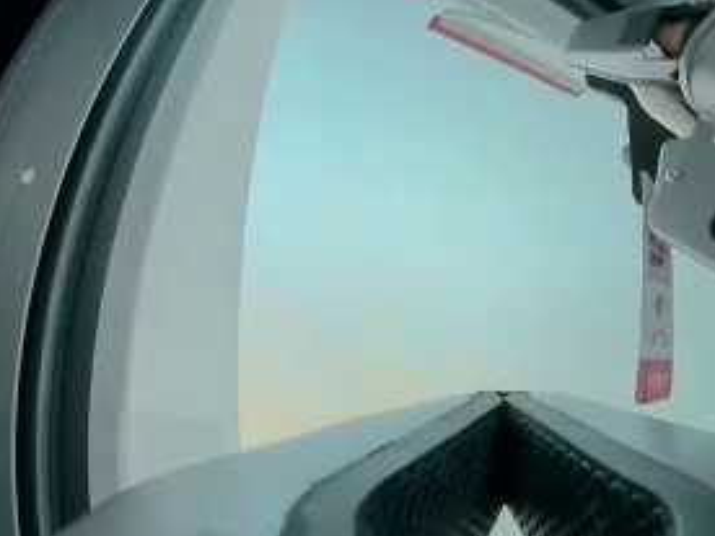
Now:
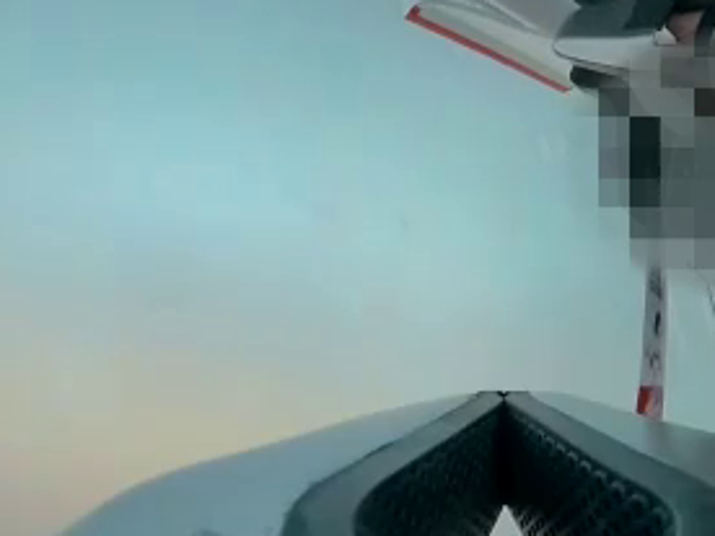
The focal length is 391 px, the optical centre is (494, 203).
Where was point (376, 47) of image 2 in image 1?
[536, 110]
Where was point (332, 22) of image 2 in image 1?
[511, 94]
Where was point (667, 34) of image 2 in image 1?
moved
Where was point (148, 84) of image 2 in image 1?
[441, 142]
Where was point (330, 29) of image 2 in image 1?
[512, 100]
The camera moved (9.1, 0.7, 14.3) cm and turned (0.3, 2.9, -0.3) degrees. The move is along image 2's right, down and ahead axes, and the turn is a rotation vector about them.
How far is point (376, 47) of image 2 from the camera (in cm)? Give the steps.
Same point in image 1: (536, 110)
Lens distortion: too large to triangulate
Estimated depth ≈ 21.8 cm
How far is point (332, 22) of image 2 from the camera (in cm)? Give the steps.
Same point in image 1: (511, 94)
Lens distortion: too large to triangulate
Estimated depth ≈ 20.3 cm
